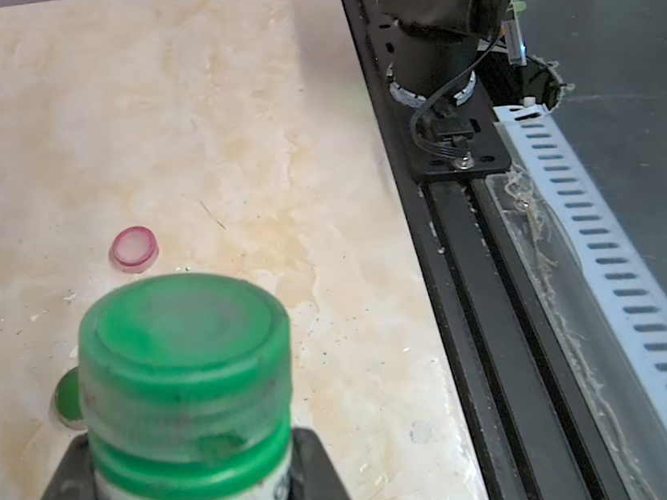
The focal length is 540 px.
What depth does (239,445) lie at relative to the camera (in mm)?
78

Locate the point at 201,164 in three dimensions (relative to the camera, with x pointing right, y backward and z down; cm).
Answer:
(-11.2, -44.7, -6.7)

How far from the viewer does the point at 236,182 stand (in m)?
0.44

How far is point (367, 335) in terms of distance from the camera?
0.37m

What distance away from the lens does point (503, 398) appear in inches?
13.86

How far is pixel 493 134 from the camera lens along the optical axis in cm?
46.4

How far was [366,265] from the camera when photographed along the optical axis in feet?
1.31

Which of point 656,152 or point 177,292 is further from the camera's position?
point 656,152

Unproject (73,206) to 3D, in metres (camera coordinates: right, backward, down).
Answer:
(-0.213, -0.412, -0.031)

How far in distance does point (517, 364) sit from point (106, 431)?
323 mm

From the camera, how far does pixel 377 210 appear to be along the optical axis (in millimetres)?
428

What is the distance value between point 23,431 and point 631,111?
1.657 feet

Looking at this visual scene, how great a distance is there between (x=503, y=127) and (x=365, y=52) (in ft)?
0.48

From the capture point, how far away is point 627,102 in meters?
0.51

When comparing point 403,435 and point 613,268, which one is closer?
point 403,435

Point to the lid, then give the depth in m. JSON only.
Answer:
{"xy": [185, 349], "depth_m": 0.078}

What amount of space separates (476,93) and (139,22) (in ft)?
1.22

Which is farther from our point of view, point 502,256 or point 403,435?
point 502,256
